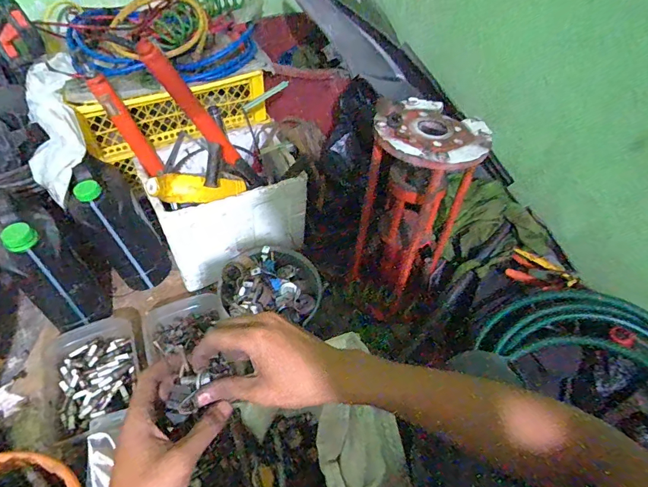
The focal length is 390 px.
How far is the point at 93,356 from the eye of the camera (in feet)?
2.678

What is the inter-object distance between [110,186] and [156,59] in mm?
290

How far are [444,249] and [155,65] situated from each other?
0.704 meters

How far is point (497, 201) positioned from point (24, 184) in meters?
1.000

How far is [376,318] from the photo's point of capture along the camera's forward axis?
3.093 feet

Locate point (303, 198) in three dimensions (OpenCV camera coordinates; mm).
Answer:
(-49, -110, 942)

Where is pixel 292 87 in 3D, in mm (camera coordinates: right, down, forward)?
(-82, -406, 1012)

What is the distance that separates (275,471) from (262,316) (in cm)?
48.6

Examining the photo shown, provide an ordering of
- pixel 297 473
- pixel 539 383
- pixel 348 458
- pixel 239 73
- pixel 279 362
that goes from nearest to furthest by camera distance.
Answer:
pixel 279 362 → pixel 348 458 → pixel 297 473 → pixel 539 383 → pixel 239 73

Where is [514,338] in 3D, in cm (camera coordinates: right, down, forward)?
(40.0, 20.0, 82.1)

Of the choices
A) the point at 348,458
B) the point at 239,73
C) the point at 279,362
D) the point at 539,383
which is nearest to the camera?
the point at 279,362

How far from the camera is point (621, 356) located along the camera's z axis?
719mm

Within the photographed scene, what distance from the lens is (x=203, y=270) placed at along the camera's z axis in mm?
936

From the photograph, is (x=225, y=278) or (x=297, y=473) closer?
(x=297, y=473)

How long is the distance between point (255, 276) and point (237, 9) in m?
0.700

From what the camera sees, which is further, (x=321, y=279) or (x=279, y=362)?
(x=321, y=279)

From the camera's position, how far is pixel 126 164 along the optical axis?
932 mm

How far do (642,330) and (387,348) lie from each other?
491mm

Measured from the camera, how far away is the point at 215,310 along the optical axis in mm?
892

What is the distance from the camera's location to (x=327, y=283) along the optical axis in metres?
0.945

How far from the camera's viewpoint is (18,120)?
79.2cm

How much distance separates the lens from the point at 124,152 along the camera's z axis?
91.0 cm

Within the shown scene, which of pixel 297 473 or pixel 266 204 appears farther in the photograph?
pixel 266 204
